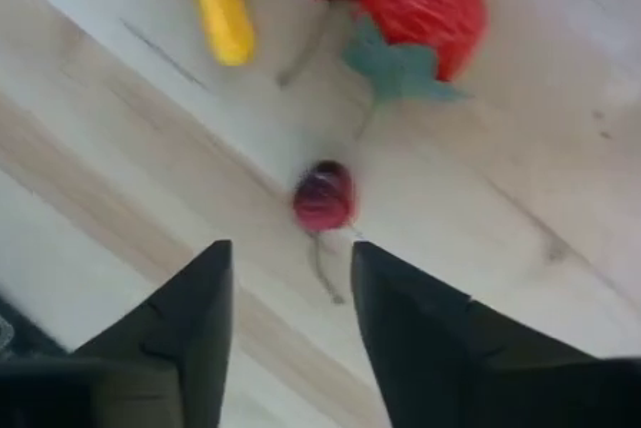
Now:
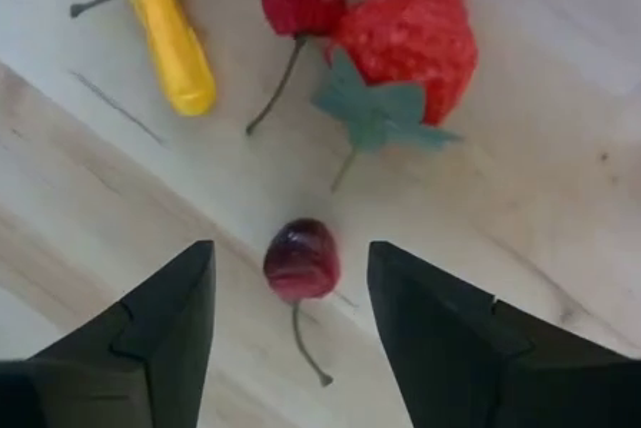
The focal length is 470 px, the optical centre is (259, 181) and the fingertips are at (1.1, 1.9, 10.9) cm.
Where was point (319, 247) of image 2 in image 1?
[340, 186]
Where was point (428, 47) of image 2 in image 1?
[444, 13]
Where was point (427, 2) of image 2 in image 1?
out of view
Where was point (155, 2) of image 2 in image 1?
out of view
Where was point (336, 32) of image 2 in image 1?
out of view
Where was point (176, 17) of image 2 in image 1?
out of view
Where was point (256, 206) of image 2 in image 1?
[284, 147]
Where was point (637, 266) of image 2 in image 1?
[621, 215]
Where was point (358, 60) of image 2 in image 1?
[381, 22]
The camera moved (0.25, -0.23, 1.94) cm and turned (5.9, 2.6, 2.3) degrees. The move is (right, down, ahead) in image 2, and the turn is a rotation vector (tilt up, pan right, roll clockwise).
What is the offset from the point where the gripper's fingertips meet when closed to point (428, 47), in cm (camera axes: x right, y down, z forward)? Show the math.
In image 1: (444, 13)
Lens distortion: small
Corrected for the turn = (444, 13) rotated by (-5.9, -2.6, -2.3) degrees = (409, 62)
Shift in x = 409 - 428 = -19 px
Pixels from centre = 409 - 259 = 150 px
Depth = (focal length × move right - pixels from centre × move ahead) / shift = (470 × 0.25 - 150 × 1.94) / (-19) = (117.5 - 291) / (-19) = -173.5 / (-19) = 9.1 cm
Right of the camera = (x - centre x) × depth / focal length = (428 - 259) × 9.1 / 470 = 3.3 cm
Down from the camera = (y - centre y) × depth / focal length = (47 - 181) × 9.1 / 470 = -2.6 cm
From the fingertips = (right, down, depth) - fingertips = (3.3, -2.6, 9.1) - (1.1, 1.9, 10.9) = (2.2, -4.5, -1.8) cm
If I closed now, would that point be between the fingertips? no
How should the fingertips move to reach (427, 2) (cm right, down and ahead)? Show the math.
In image 1: out of view, so can't triangulate
Estimated depth ≈ 9.5 cm
Right of the camera = (x - centre x) × depth / focal length = (427 - 259) × 9.5 / 470 = 3.4 cm
Down from the camera = (y - centre y) × depth / focal length = (2 - 181) × 9.5 / 470 = -3.6 cm
From the fingertips = (right, down, depth) - fingertips = (3.4, -3.6, 9.5) - (1.1, 1.9, 10.9) = (2.3, -5.5, -1.4) cm
If I closed now, would that point be between the fingertips? no
